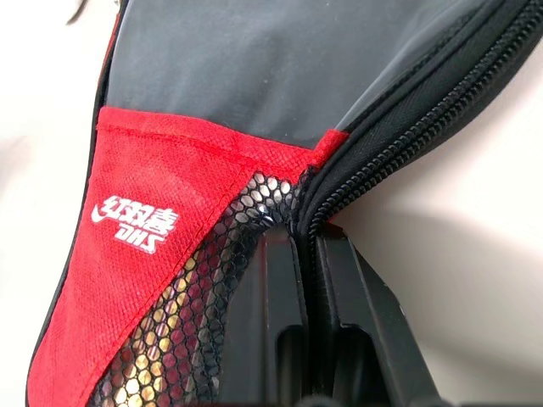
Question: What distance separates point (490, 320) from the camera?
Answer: About 0.084 m

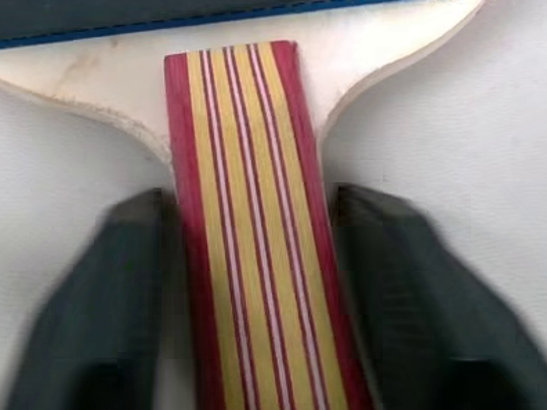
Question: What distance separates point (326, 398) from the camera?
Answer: About 0.077 m

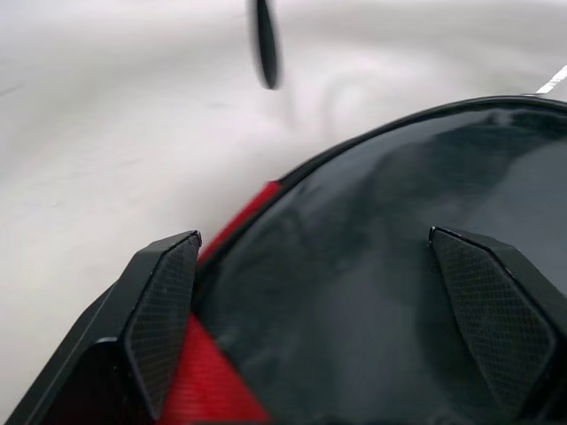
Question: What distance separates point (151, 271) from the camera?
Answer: About 0.070 m

